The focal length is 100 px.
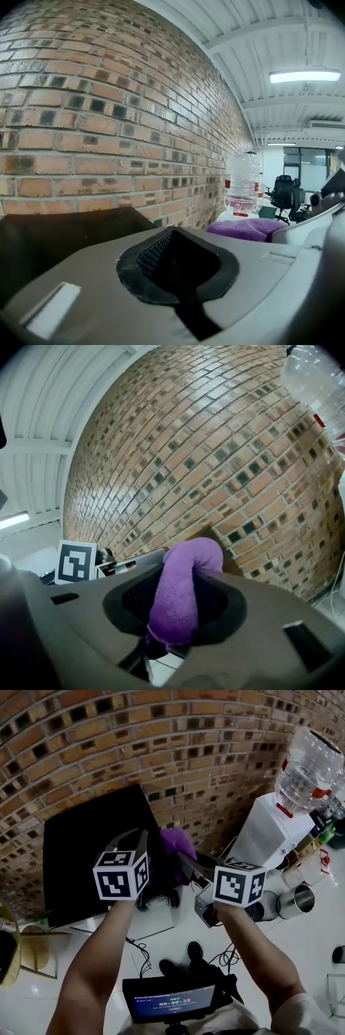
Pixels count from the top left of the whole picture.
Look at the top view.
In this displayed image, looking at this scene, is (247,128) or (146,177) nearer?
(146,177)

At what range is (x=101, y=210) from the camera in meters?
0.262

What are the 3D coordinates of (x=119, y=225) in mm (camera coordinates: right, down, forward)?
(-120, 120, 199)

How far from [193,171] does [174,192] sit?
176 mm

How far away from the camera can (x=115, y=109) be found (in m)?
0.272

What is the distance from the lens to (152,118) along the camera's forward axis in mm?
369

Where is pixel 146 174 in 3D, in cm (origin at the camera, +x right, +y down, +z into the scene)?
(-9.6, 0.6, 36.9)

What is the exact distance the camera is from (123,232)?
0.576 ft

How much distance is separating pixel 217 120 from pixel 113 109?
2.634 feet

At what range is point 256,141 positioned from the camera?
342.4 cm

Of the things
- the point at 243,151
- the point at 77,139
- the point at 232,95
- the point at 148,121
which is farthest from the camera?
the point at 243,151

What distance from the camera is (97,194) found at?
0.258 metres

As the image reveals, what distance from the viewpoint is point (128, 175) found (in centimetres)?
32.2

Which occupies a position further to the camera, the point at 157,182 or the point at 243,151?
the point at 243,151

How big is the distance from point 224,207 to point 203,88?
1.150 metres

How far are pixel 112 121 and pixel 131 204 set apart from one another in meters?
0.283

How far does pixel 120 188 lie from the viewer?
0.305 meters
